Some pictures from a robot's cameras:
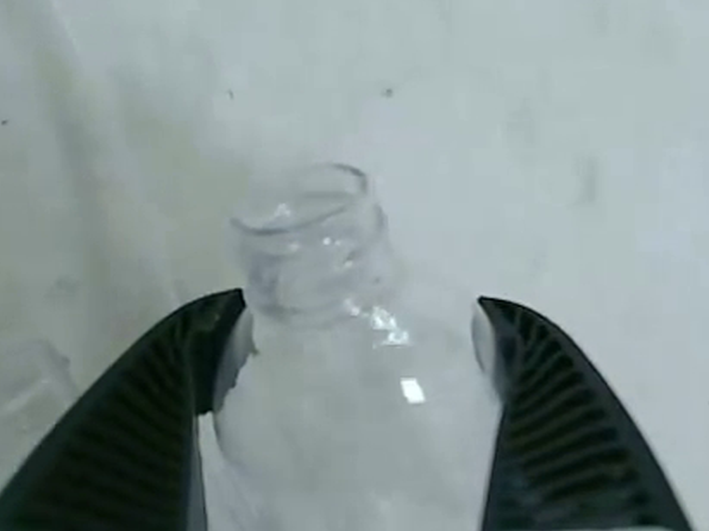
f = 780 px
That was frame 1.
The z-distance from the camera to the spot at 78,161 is 149 millimetres.
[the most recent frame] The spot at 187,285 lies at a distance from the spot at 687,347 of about 112 millimetres.
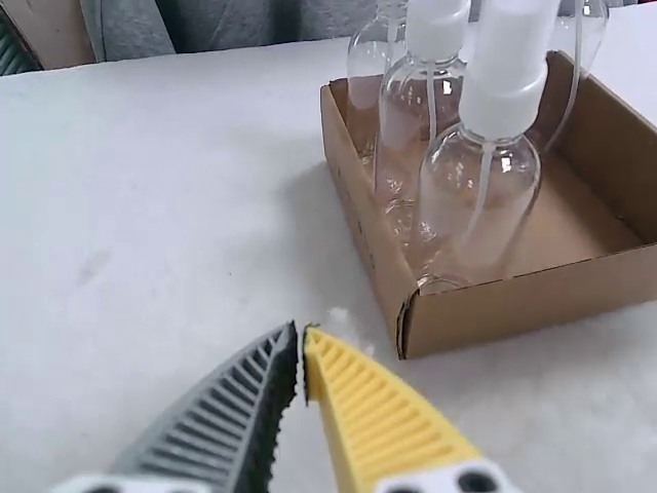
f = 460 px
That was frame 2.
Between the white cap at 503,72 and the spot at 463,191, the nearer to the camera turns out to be the white cap at 503,72.
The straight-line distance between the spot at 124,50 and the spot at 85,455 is 400 millimetres.
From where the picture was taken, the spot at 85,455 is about 196 millimetres away.
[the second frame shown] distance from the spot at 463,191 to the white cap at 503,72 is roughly 48 millimetres
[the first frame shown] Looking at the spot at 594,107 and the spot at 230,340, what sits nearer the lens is the spot at 230,340.
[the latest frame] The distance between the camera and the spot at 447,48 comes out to 175 millimetres.
